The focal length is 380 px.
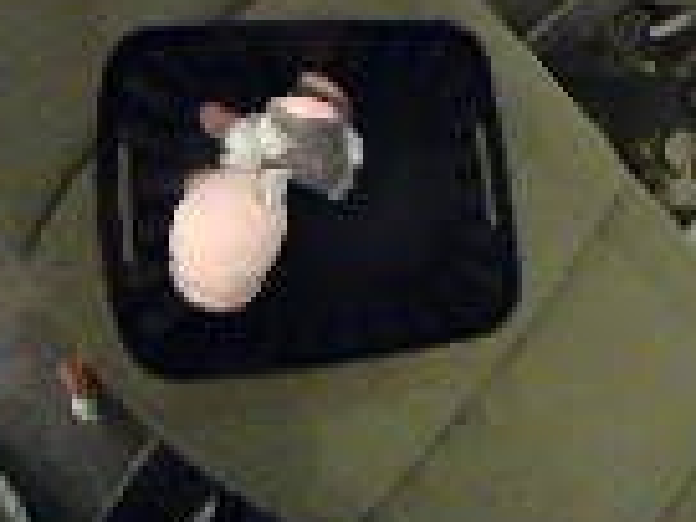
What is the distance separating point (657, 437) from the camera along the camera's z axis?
0.546 m

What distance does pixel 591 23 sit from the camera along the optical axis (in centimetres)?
400.2

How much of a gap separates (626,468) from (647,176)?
4880 mm

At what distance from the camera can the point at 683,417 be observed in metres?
0.543

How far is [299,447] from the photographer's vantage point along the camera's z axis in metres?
0.522

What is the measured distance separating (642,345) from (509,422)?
252 millimetres

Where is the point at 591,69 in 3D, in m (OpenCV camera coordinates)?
(2.938, -2.364, 3.731)

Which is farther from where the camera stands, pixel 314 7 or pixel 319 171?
pixel 314 7

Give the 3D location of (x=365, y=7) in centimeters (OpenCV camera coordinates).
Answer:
(-0.2, -31.2, 43.6)

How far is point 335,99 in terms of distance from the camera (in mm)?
414

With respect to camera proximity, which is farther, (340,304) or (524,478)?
(524,478)

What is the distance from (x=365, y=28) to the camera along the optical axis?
1.033 feet

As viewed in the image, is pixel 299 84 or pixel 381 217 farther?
pixel 381 217

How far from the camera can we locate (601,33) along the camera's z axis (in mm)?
3873

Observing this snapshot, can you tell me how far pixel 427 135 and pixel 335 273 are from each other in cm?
19.5

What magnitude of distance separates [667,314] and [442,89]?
529mm

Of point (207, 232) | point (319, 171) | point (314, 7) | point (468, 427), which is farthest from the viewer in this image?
point (468, 427)

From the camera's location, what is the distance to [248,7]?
44.4 centimetres

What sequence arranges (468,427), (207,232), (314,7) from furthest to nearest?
(468,427)
(314,7)
(207,232)

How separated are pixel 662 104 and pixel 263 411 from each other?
5.698 m

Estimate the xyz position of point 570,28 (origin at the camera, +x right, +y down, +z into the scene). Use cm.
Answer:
(293.3, -324.4, 407.7)

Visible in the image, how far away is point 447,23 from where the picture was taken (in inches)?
11.79

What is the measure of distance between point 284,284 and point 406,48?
29.2cm
